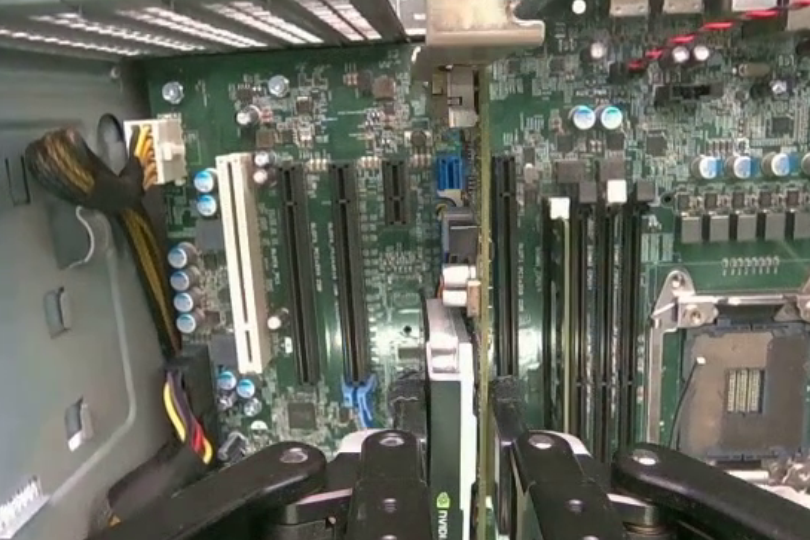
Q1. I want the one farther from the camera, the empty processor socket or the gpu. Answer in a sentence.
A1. Of the empty processor socket and the gpu, the one farther from the camera is the empty processor socket.

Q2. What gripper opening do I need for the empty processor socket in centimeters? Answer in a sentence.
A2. The true width of the empty processor socket is 4.7 centimeters.

